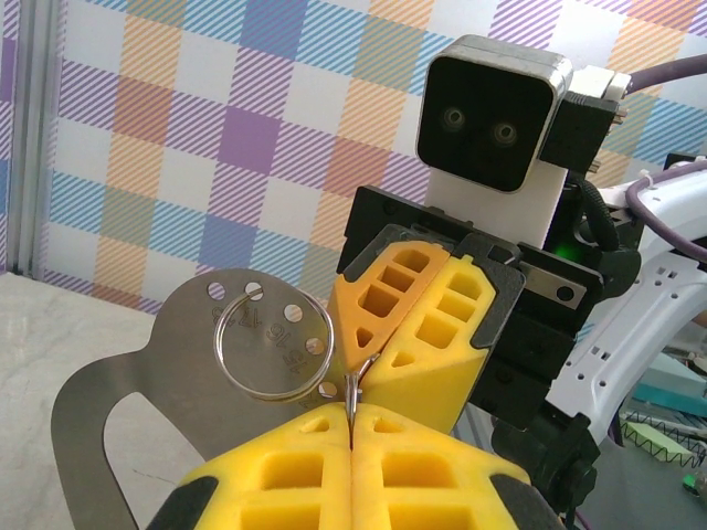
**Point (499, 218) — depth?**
The camera is 17.3 cm from point (499, 218).

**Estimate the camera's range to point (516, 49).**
Estimated at 14.0 cm.

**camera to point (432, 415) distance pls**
Looks like 12.0 cm.

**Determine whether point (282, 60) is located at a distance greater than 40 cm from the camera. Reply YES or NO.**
YES.

